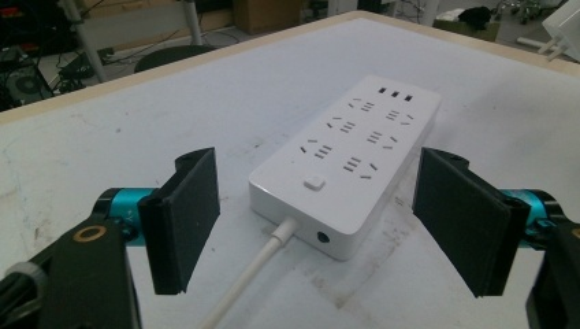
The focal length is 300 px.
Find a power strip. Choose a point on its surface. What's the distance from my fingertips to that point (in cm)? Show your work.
Where the fingertips would meet: pixel (317, 181), depth ≈ 11.2 cm
Power strip: pixel (324, 183), depth ≈ 20.5 cm
Ahead = object depth - fingertip depth = 20.5 - 11.2 = 9.3 cm
Right of the fingertips ≈ 1.4 cm
Down from the fingertips ≈ 0.7 cm
Straight-line distance = sqrt(ahead^2 + right^2 + down^2) = sqrt(9.3^2 + 1.4^2 + 0.7^2) = 9.4 cm
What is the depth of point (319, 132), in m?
0.254
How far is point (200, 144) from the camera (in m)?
0.290
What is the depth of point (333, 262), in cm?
19.1
